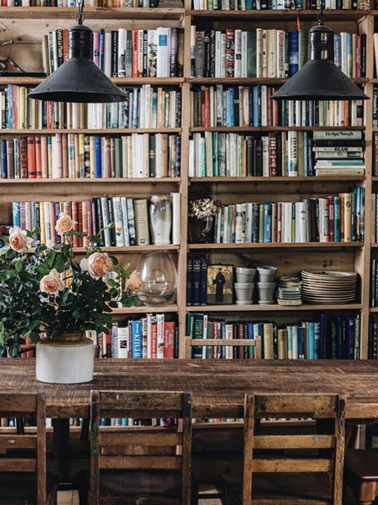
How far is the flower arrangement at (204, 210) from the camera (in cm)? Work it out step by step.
Endpoints: (188, 208), (220, 208)
True size ≈ 17.8 cm
Size in the image = 220 - 188 = 32 px
Focal length ≈ 800 px
Distance from the camera = focal length × true size / size in the image = 800 × 17.8 / 32 = 445.0 cm
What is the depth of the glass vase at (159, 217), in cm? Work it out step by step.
Endpoints: (160, 195), (160, 245)
True size ≈ 27.8 cm
Size in the image = 245 - 195 = 50 px
Distance from the camera = focal length × true size / size in the image = 800 × 27.8 / 50 = 444.8 cm
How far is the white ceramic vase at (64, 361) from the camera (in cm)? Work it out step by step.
Endpoints: (35, 358), (94, 358)
True size ≈ 22.3 cm
Size in the image = 94 - 35 = 59 px
Distance from the camera = focal length × true size / size in the image = 800 × 22.3 / 59 = 302.4 cm
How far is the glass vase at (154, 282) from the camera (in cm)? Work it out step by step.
Endpoints: (156, 251), (156, 306)
True size ≈ 30.5 cm
Size in the image = 306 - 251 = 55 px
Distance from the camera = focal length × true size / size in the image = 800 × 30.5 / 55 = 443.6 cm
